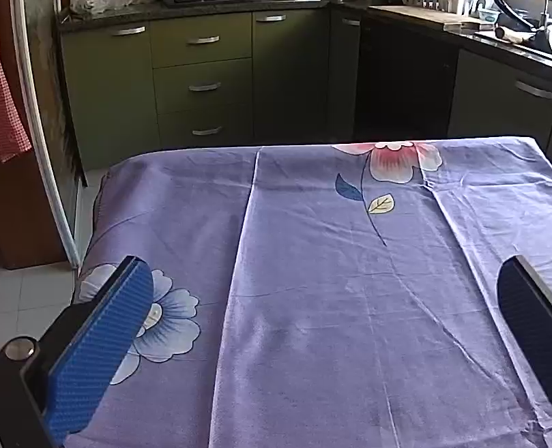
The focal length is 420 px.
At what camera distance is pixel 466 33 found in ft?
3.627

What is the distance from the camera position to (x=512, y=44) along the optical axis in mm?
992

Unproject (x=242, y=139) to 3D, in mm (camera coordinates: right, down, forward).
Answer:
(-166, -409, 2023)

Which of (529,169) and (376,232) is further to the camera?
(529,169)

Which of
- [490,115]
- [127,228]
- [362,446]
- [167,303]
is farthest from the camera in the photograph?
[490,115]

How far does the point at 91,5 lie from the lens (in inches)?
61.86

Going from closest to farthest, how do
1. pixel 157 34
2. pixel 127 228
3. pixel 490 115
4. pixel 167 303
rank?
1. pixel 167 303
2. pixel 127 228
3. pixel 490 115
4. pixel 157 34

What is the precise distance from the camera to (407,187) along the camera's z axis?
53.9 centimetres

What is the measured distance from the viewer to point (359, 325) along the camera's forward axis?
0.362 metres

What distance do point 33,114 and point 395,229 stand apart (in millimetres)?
1115

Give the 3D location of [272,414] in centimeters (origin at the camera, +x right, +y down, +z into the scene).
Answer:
(-0.6, 14.4, 29.3)

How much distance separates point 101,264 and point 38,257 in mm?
1219

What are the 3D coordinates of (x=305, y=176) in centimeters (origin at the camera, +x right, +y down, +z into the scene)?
(3.9, -6.4, 55.9)

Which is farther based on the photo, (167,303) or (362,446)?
(167,303)

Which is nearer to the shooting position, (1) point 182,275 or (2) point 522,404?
(2) point 522,404

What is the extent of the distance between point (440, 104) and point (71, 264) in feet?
4.726

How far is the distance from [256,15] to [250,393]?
174.6 centimetres

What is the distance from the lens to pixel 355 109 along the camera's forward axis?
71.34 inches

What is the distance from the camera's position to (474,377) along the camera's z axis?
0.303 m

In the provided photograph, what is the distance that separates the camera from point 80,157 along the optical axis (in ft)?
5.940

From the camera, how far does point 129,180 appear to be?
1.731 feet

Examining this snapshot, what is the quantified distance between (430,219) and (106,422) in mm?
409

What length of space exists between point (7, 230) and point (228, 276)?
51.08 inches
